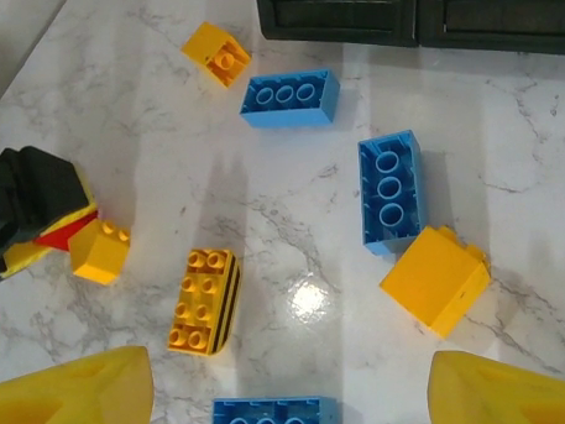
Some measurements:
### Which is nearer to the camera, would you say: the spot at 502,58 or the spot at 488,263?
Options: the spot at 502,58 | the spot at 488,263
the spot at 488,263

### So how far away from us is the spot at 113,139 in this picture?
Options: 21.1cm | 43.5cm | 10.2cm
43.5cm

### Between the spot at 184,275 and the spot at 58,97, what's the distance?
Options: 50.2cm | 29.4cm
29.4cm

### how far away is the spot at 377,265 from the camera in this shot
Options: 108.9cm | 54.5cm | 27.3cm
27.3cm

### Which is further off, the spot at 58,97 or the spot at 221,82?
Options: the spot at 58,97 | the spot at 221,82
the spot at 58,97

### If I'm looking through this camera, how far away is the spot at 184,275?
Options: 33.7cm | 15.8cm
33.7cm

